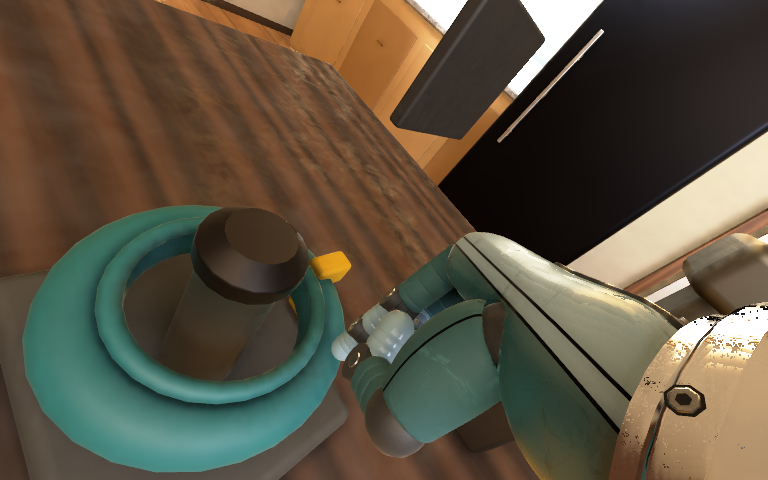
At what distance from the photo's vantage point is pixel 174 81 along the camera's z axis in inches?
14.29

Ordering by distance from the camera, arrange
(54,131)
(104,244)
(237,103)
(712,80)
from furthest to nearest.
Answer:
(712,80) → (237,103) → (54,131) → (104,244)

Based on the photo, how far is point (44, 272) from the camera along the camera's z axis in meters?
0.17

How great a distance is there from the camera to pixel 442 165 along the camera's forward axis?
2103mm

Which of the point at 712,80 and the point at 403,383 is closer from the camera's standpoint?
the point at 403,383

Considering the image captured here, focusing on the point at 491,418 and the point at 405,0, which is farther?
the point at 405,0

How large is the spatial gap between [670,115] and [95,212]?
5.886 ft

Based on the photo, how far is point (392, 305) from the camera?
0.426ft

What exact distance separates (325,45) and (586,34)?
6.196 ft

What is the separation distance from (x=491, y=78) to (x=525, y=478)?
107.0 centimetres

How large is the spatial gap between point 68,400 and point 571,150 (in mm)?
1791

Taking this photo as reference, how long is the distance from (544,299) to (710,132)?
5.707 feet

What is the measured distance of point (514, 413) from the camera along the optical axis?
0.212ft

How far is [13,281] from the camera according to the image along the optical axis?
0.522ft

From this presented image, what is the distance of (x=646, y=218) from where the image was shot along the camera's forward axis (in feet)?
6.59

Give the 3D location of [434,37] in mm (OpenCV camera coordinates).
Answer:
(317, -1272, 2006)

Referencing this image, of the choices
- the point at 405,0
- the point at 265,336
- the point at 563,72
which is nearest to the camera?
the point at 265,336

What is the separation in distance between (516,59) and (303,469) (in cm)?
120.3

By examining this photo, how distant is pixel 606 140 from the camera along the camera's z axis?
1428 mm

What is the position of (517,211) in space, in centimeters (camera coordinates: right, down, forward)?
(71.5, -15.3, 170.9)

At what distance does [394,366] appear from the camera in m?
0.09

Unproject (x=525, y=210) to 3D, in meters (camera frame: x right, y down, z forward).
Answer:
(0.746, -0.156, 1.684)

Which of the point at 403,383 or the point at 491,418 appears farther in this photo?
the point at 491,418
